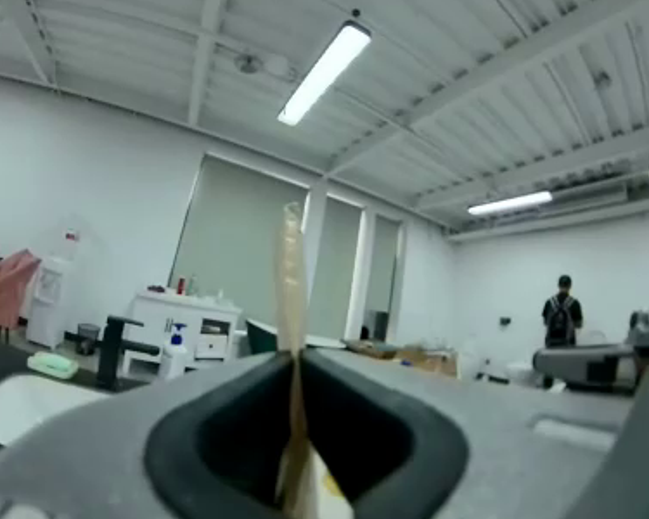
Pixel column 523, row 301 has a depth from the camera of 3.81 m.
Relative to the camera, pixel column 359, row 179 sits at a depth of 3.57 m.
The depth offset of pixel column 149, row 99 relative to pixel column 71, row 369 is 1.69 m.
Looking at pixel column 270, row 116 and pixel column 291, row 140, the one further back is pixel column 291, row 140.
Pixel column 372, row 125 and pixel column 71, row 369 are 2.88 m apart.
The actual distance between pixel column 270, row 116 and pixel column 523, row 301 is close to 4.59 m.
Pixel column 359, row 179 and pixel column 291, row 140 are 1.12 m apart.
